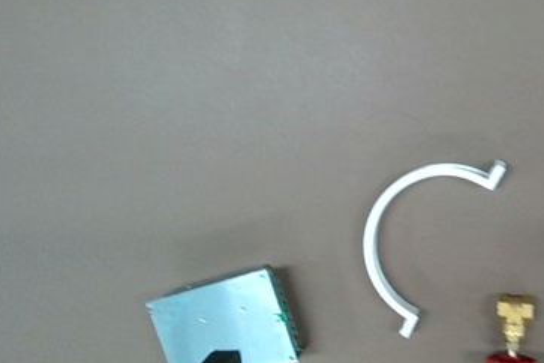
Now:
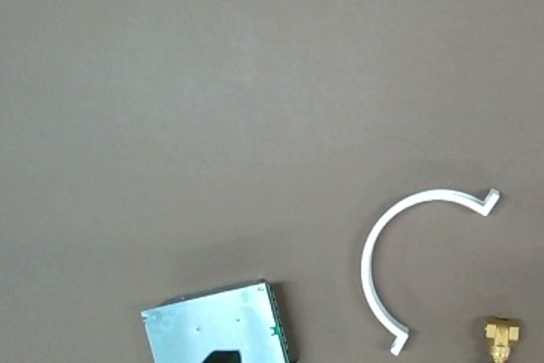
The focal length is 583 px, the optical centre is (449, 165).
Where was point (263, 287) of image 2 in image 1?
[264, 273]
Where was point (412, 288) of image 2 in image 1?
[420, 268]
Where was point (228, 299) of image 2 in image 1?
[231, 287]
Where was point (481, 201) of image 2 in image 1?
[487, 174]
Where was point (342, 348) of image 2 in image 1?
[351, 331]
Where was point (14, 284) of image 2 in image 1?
[24, 279]
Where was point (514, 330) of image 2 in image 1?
[528, 308]
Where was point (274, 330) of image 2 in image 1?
[280, 317]
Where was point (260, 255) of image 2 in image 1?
[262, 240]
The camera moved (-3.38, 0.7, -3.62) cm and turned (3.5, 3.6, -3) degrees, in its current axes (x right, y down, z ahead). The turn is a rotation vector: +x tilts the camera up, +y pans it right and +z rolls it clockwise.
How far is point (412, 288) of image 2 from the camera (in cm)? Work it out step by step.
Match in image 1: (420, 268)
Lens distortion: small
Corrected for the turn = (420, 268) rotated by (-3.5, -3.6, 3) degrees = (376, 303)
Shift in x = 376 − 412 = -36 px
Pixels from centre = 376 − 449 = -73 px
Depth = (focal length × move right − pixels from centre × move ahead) ÷ shift = (583 × (-3.38) − (-73) × (-3.62)) ÷ (-36) = (-1970.54 − 264.26) ÷ (-36) = -2234.8 ÷ (-36) = 62.1 cm
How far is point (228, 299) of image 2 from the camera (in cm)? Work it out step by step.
Match in image 1: (231, 287)
Lens distortion: small
Corrected for the turn = (231, 287) rotated by (-3.5, -3.6, 3) degrees = (177, 315)
Shift in x = 177 − 228 = -51 px
Pixels from centre = 177 − 449 = -272 px
Depth = (focal length × move right − pixels from centre × move ahead) ÷ shift = (583 × (-3.38) − (-272) × (-3.62)) ÷ (-51) = (-1970.54 − 984.64) ÷ (-51) = -2955.18 ÷ (-51) = 57.9 cm
